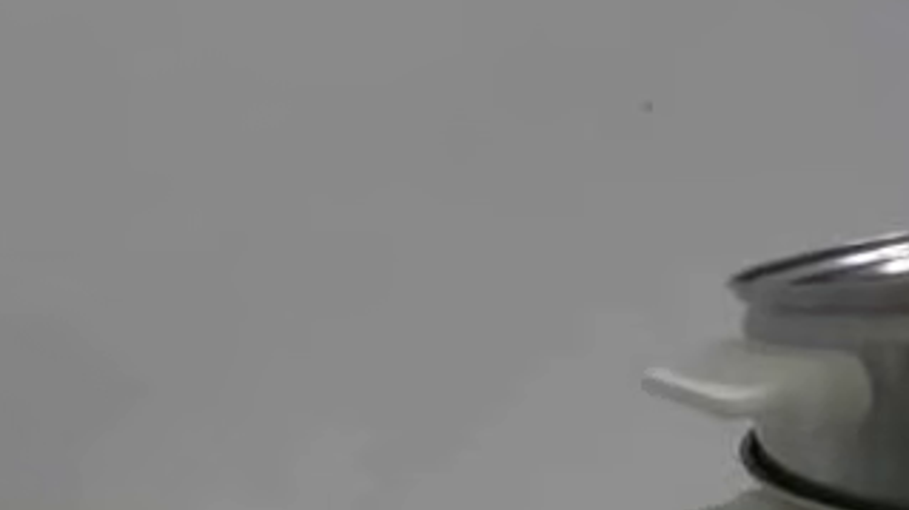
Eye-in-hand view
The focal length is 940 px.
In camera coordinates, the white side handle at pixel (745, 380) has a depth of 0.301 m.
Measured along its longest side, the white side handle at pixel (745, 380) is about 0.078 m.
